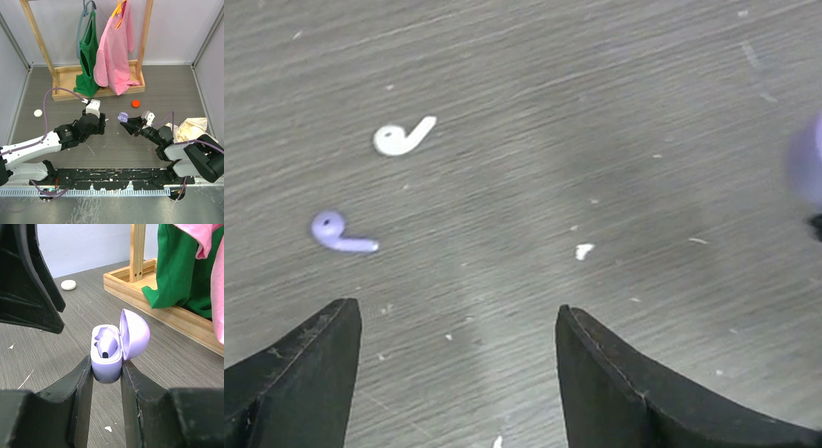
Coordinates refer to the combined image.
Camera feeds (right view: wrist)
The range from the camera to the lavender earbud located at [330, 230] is 11 in.
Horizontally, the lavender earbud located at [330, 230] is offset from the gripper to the left.
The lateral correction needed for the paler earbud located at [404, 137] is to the left.
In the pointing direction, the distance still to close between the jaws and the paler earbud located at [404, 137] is 6 in.
